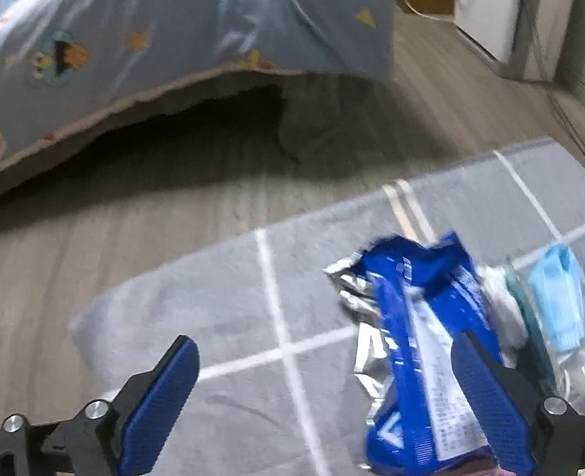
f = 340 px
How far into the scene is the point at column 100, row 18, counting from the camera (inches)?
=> 17.8 in
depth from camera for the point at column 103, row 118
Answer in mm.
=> 619 mm
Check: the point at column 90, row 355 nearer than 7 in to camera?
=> No
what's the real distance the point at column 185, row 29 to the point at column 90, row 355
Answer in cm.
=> 51.1 cm
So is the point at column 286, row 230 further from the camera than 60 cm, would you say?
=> No
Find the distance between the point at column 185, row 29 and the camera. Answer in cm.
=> 48.1 cm
